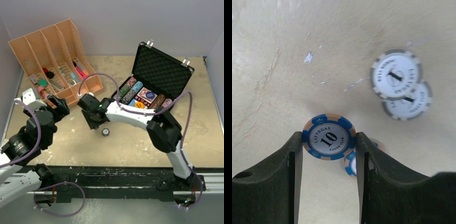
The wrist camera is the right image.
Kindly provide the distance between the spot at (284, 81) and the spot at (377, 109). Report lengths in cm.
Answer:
roughly 8.2cm
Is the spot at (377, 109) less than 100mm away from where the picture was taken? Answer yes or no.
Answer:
No.
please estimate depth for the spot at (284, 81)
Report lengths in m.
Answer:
Maybe 0.166m.
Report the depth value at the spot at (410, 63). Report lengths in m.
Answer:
0.158m.
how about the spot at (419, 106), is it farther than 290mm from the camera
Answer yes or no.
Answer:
No.
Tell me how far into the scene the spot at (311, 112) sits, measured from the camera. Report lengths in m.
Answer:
Maybe 0.177m.
